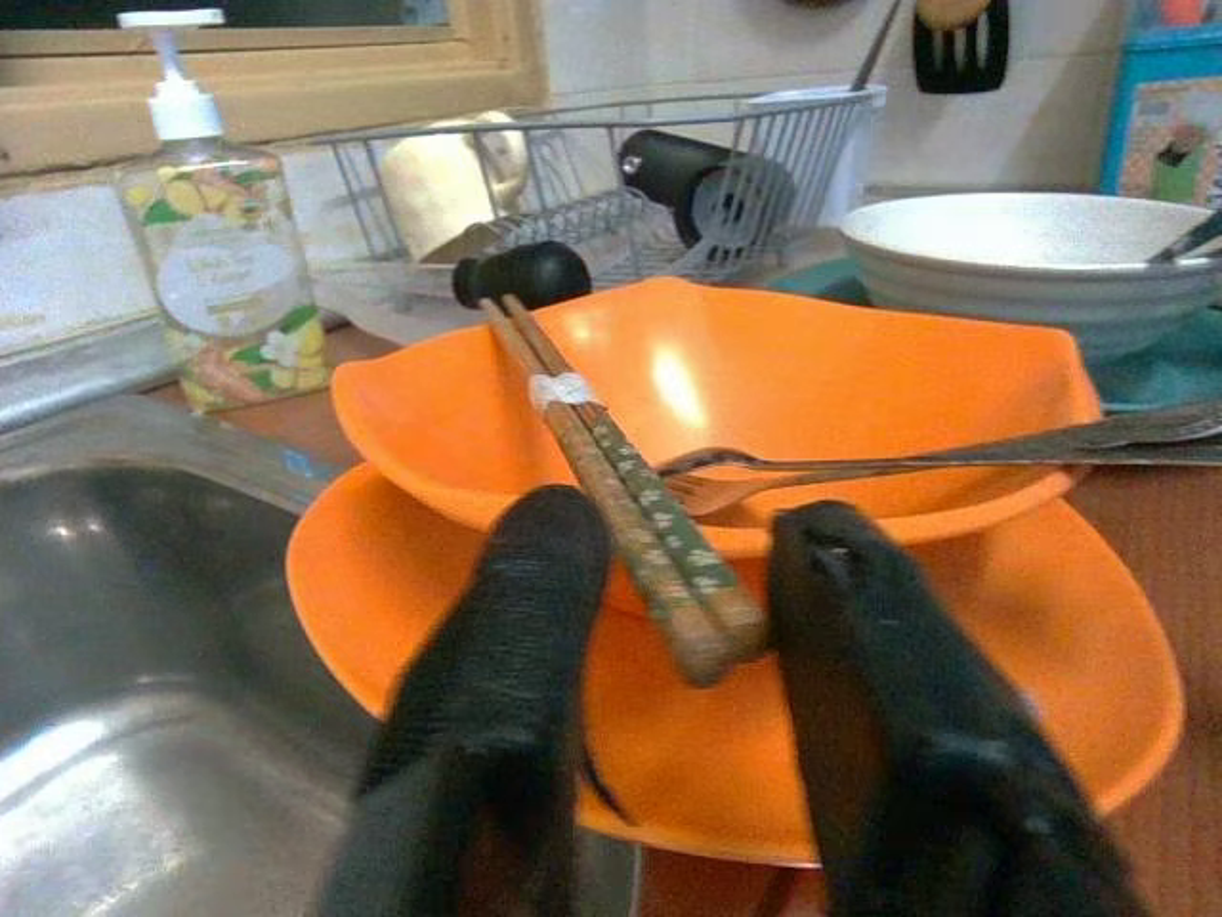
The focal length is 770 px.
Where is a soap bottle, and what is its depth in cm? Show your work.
Pixel: (205, 201)
Edges: (130, 224), (285, 184)
Size in pixels = √((285 − 130)² + (224 − 184)²) = 160 px
Actual size ≈ 7.2 cm
Distance = focal length × actual size / size in pixels = 770 × 7.2 / 160 = 34.6 cm
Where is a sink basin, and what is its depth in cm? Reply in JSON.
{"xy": [184, 744], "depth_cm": 38.1}
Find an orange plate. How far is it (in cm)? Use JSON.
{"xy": [1024, 600], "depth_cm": 20.1}
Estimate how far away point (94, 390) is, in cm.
41.8
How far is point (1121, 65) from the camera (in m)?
0.504
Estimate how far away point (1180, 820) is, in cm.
15.9
